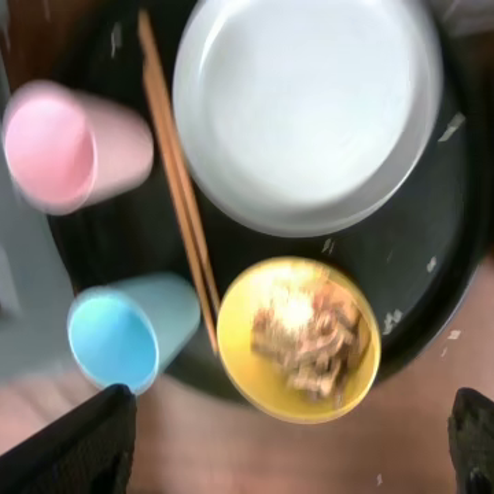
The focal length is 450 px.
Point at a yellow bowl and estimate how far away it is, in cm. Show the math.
Position in the image: (258, 379)
Edges: (298, 258), (298, 421)
Apparent size = 421 - 258 = 163 px
Real size ≈ 12.6 cm
Distance from the camera = focal length * real size / apparent size = 450 * 12.6 / 163 = 34.8 cm
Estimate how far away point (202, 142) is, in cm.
34.8
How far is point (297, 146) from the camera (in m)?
0.330
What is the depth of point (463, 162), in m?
0.298
